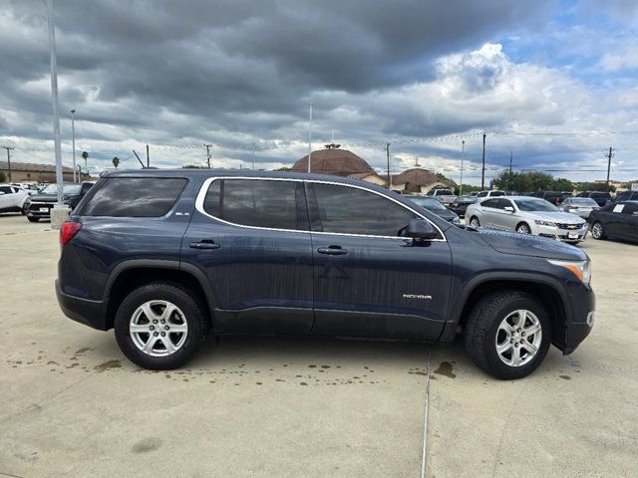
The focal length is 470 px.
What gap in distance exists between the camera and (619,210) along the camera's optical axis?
48.7 ft

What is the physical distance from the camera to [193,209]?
398 centimetres

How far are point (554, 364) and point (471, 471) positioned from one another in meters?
2.12

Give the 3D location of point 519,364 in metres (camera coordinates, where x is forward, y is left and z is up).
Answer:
(3.87, -1.66, -1.05)

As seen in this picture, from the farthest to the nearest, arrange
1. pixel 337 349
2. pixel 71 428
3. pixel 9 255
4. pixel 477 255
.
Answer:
1. pixel 9 255
2. pixel 337 349
3. pixel 477 255
4. pixel 71 428

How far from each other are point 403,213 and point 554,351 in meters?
2.26

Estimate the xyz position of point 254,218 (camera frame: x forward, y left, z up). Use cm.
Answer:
(394, 54, 17)

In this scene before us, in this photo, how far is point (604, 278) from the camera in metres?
8.49

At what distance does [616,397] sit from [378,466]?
221cm

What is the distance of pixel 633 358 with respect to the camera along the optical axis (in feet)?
14.9

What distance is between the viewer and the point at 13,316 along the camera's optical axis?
18.1 feet

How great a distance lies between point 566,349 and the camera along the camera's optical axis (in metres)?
3.94

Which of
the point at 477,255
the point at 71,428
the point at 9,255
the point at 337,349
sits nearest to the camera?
the point at 71,428

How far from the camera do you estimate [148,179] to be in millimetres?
4152

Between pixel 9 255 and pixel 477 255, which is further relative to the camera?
pixel 9 255

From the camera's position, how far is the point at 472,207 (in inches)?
672

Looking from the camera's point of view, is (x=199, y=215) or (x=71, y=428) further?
(x=199, y=215)

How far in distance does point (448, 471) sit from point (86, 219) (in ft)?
11.2

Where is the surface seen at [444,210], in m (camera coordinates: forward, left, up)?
(13.59, -3.64, 0.83)

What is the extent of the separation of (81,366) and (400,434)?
281cm

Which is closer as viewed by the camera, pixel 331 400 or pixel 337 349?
pixel 331 400

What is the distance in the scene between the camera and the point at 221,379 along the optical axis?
3805mm

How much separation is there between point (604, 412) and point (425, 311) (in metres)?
1.44
